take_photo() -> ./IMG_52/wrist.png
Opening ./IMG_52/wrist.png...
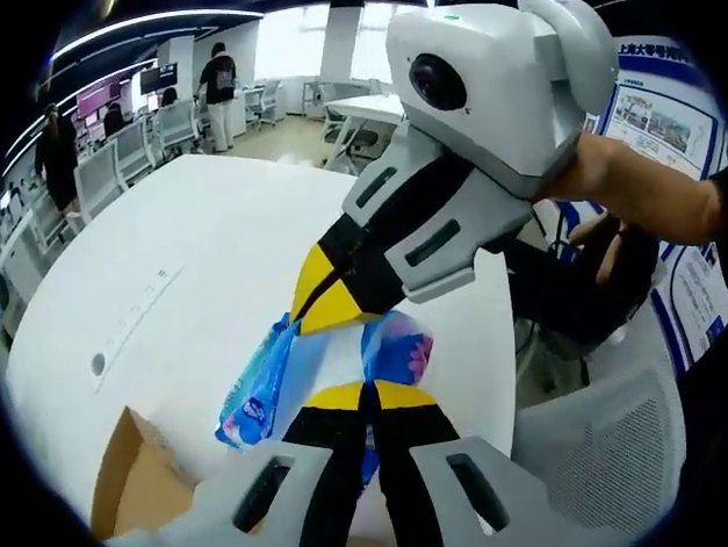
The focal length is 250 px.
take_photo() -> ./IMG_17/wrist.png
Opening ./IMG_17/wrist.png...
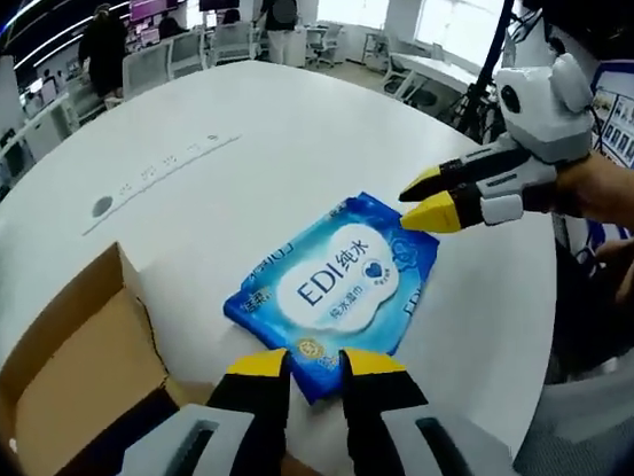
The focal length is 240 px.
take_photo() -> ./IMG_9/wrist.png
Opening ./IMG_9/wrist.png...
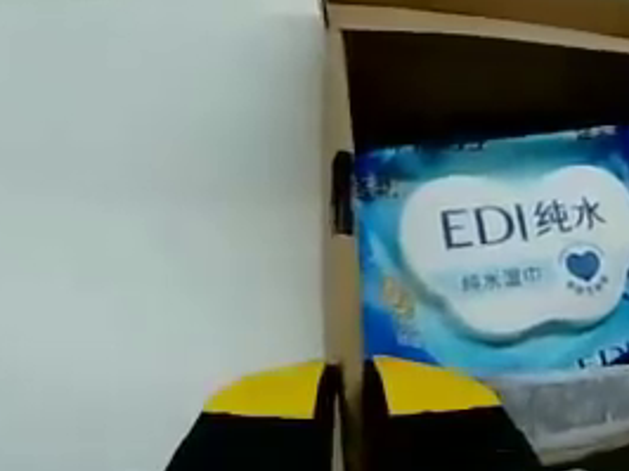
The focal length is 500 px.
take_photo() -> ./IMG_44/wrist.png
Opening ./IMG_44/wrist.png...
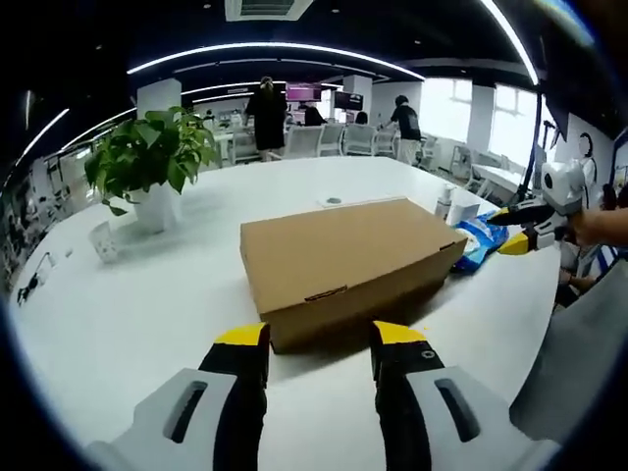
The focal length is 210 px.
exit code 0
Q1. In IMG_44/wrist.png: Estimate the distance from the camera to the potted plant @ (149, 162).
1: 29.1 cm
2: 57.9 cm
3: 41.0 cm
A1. 1: 29.1 cm

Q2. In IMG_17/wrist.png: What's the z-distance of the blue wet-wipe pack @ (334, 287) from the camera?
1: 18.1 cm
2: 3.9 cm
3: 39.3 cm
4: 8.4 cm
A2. 1: 18.1 cm

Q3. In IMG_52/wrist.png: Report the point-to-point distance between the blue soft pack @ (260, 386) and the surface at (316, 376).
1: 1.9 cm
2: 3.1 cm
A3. 2: 3.1 cm

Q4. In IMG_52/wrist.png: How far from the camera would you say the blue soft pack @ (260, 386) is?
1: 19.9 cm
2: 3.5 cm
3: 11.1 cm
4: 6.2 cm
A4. 3: 11.1 cm

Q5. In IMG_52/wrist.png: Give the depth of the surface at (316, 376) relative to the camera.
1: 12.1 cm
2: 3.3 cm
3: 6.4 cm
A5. 1: 12.1 cm

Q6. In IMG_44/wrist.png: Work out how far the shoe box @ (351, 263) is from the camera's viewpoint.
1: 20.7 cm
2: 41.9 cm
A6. 1: 20.7 cm

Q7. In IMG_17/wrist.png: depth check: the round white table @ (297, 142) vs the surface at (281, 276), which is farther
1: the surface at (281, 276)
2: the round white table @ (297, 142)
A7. 2: the round white table @ (297, 142)

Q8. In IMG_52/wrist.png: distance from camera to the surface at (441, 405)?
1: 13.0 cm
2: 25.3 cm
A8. 2: 25.3 cm

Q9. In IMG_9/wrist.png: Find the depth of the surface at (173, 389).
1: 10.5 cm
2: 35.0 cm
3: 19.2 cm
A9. 3: 19.2 cm

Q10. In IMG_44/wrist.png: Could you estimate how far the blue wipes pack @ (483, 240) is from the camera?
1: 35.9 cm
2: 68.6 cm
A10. 1: 35.9 cm

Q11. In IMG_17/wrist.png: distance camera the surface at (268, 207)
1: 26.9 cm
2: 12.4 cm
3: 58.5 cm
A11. 1: 26.9 cm

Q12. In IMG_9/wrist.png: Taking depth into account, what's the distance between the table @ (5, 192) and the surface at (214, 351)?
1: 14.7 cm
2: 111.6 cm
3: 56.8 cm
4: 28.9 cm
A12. 1: 14.7 cm

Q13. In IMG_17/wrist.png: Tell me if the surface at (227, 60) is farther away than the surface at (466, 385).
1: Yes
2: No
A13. 1: Yes

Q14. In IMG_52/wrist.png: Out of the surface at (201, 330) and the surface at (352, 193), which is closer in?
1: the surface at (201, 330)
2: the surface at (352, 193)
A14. 2: the surface at (352, 193)

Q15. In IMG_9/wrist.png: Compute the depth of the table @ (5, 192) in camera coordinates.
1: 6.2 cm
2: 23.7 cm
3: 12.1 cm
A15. 2: 23.7 cm

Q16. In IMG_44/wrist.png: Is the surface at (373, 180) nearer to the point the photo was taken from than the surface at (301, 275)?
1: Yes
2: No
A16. 2: No

